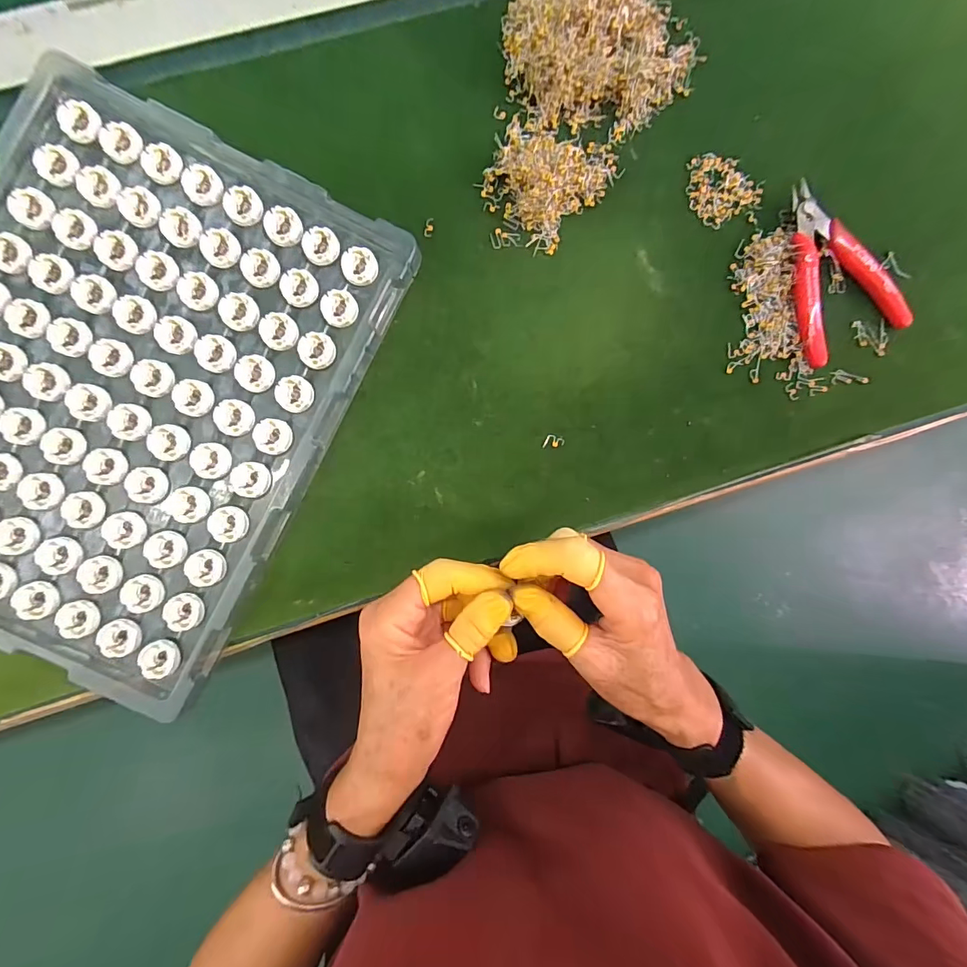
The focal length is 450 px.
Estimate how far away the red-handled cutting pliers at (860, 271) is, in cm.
31.7
